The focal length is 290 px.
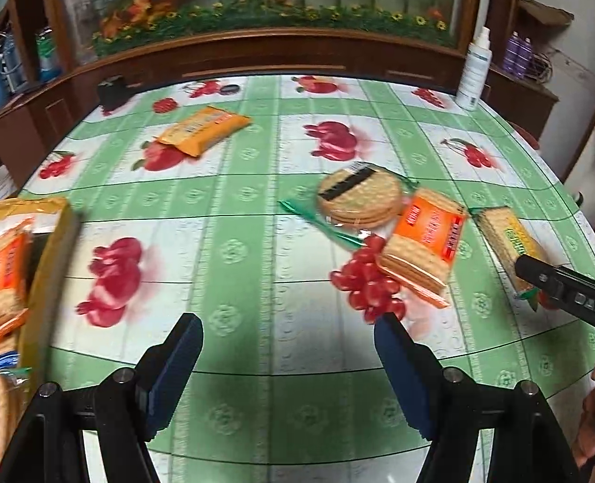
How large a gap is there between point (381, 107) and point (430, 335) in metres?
0.35

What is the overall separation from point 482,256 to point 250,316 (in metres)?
0.21

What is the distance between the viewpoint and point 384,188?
23.1cm

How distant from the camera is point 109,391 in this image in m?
0.06

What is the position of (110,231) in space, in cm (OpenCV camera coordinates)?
(-17.9, -1.0, 23.5)

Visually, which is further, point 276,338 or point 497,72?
point 497,72

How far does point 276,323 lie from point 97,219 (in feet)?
0.70

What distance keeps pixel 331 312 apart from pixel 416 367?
118 mm

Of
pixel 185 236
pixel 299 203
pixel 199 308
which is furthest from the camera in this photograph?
pixel 299 203

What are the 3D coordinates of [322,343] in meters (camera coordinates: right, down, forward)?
(0.017, 0.066, 0.180)

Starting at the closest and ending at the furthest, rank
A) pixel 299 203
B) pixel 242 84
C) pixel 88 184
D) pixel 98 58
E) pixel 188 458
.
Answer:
pixel 188 458 → pixel 299 203 → pixel 88 184 → pixel 242 84 → pixel 98 58

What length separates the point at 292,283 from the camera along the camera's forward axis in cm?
20.8

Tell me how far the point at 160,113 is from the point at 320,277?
36.9 cm

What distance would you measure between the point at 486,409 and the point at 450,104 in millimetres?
550

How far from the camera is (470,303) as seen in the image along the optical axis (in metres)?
0.20

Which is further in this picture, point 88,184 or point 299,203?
point 88,184

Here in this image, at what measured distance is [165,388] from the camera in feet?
0.23

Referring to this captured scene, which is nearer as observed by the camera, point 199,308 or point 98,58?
point 199,308

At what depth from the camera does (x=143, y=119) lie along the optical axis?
1.241ft

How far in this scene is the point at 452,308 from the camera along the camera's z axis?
0.20 metres

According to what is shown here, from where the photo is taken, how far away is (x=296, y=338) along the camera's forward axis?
0.596 ft

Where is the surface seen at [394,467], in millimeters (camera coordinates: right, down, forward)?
(60, 135, 126)

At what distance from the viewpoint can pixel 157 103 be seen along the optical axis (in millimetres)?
395
